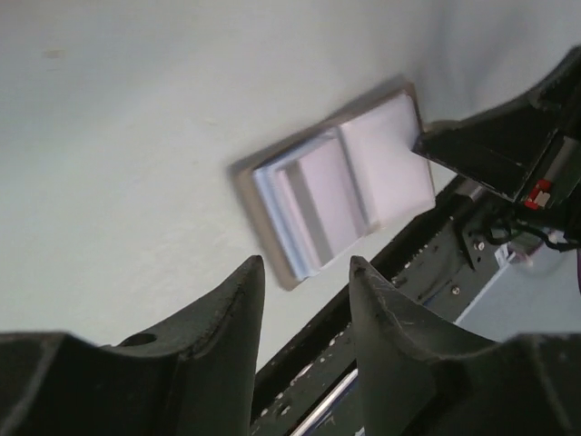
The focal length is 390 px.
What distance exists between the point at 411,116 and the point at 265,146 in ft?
0.424

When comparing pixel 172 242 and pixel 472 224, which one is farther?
pixel 472 224

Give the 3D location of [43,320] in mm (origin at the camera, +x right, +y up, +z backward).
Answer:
(-139, -58, -225)

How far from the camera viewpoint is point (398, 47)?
293 millimetres

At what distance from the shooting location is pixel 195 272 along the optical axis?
26.3cm

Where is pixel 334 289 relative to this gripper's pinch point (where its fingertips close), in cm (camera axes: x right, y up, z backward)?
(3.2, -4.2, -18.0)

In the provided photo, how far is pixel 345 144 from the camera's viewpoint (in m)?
0.285

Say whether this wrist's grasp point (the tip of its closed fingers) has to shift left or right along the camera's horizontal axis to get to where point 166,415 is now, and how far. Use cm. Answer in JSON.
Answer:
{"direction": "left", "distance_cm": 2.4}

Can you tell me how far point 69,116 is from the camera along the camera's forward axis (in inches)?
8.08

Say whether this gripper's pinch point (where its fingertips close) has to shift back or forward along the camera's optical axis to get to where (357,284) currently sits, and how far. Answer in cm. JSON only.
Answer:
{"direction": "back", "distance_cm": 3.0}

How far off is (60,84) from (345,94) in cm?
17.7

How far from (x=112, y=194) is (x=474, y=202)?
1.082 ft

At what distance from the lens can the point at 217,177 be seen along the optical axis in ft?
0.827

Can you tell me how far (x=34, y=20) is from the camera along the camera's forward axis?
18.8cm

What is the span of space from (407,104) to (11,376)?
316 mm

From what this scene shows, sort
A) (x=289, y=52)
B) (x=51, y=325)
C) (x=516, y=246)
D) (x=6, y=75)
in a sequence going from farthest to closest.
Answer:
1. (x=516, y=246)
2. (x=289, y=52)
3. (x=51, y=325)
4. (x=6, y=75)

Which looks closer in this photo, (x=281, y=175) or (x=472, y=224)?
(x=281, y=175)

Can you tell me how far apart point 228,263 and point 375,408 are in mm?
198

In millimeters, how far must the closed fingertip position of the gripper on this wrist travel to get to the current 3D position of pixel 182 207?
124

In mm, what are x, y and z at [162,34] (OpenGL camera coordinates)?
(-70, 100, -215)

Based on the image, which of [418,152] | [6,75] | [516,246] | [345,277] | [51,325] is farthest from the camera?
[516,246]

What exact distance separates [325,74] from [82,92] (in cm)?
15.1

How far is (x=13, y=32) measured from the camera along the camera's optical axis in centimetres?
18.6

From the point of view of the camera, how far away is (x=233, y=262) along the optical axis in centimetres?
27.5

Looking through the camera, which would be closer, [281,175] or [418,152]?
[281,175]

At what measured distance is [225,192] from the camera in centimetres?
25.8

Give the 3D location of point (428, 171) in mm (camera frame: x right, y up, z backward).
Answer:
(121, 41, -336)
